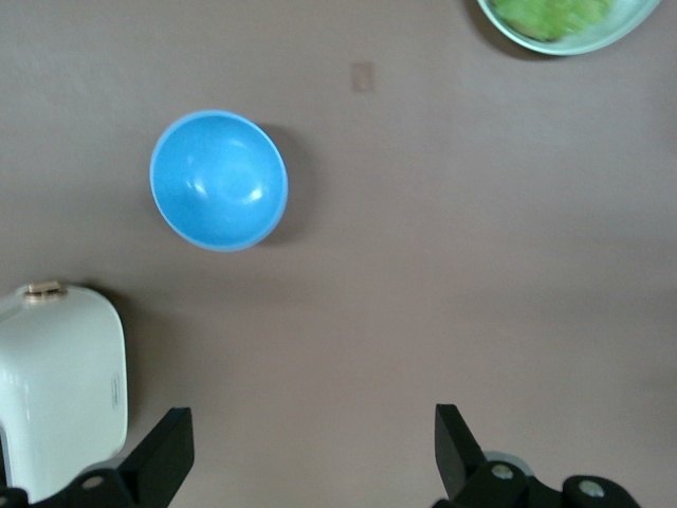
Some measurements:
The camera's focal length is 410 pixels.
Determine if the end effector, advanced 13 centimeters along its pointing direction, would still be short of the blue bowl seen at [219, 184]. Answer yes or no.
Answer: yes
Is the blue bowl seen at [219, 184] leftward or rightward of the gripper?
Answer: left
